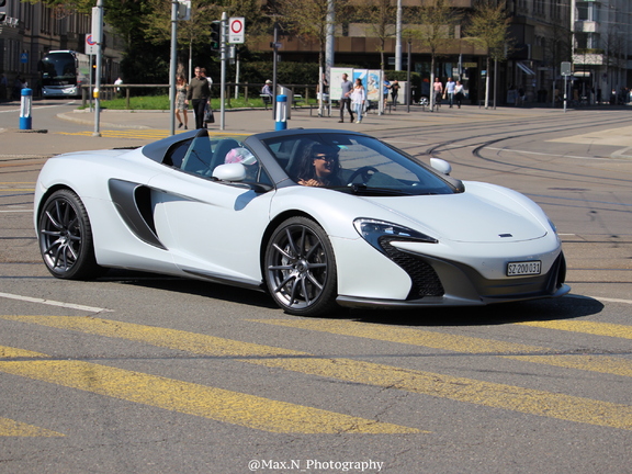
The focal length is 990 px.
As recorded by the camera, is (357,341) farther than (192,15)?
No

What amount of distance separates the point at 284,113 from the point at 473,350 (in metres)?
22.3

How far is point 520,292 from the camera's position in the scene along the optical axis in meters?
6.43

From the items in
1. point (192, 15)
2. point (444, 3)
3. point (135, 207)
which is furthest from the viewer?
point (444, 3)

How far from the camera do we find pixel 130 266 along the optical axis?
7556 millimetres

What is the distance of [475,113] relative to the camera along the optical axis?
52694mm

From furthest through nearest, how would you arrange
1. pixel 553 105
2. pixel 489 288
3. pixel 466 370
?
pixel 553 105 > pixel 489 288 > pixel 466 370

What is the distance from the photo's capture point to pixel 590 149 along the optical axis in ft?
90.4

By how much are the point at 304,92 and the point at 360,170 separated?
2003 inches

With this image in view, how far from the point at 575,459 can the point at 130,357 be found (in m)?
2.61

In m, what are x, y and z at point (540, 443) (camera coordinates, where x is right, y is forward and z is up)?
(0.92, 4.05, -0.85)

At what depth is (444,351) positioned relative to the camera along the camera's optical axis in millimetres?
5679

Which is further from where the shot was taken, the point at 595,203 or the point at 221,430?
the point at 595,203

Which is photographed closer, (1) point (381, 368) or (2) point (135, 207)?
(1) point (381, 368)

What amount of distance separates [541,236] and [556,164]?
1627cm

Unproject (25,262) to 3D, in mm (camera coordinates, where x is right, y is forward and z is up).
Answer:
(-2549, 8684, -226)

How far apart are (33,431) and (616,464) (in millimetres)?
2372

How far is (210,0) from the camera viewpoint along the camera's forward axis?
2020 inches

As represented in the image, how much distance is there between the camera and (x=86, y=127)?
33.5m

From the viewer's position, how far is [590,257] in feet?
31.1

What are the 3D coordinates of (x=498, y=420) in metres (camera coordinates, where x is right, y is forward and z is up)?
(0.81, 4.37, -0.81)

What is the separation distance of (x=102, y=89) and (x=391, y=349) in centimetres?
4322

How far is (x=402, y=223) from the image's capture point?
6276 mm
